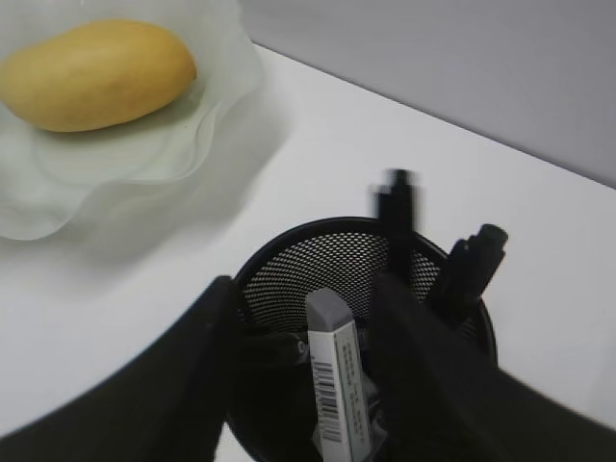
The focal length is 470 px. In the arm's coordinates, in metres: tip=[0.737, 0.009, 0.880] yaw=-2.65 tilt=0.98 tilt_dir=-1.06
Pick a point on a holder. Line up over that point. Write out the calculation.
Holder: pixel (289, 241)
Where the gripper would land: (311, 396)
Offset right in the image ≈ -0.005 m
Offset up in the image ≈ 0.035 m
Image right, in the arm's axes = (cos(yaw), sin(yaw)) = (cos(-2.65), sin(-2.65)) = (-0.882, -0.472)
Image up, in the arm's axes = (-sin(yaw), cos(yaw)) = (0.472, -0.882)
Move = offset right · image right + offset up · image up = -0.005 · (-0.882, -0.472) + 0.035 · (0.472, -0.882) = (0.021, -0.029) m
New position = tip + move = (0.737, 0.009) + (0.021, -0.029) = (0.758, -0.020) m
Distance to move = √(0.021² + (-0.029)²) = 0.036 m
Lined up already (within 0.02 m)? 0.036 ≥ 0.02, so no
